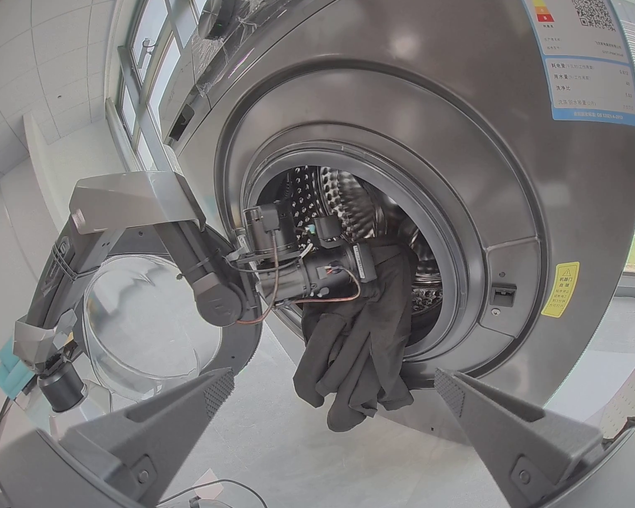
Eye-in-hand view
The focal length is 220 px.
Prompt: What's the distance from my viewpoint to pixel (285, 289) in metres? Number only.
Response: 0.241

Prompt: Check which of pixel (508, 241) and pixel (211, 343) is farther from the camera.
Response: pixel (211, 343)

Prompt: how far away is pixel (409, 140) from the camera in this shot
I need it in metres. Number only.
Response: 0.138

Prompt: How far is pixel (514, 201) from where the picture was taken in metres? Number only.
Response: 0.109

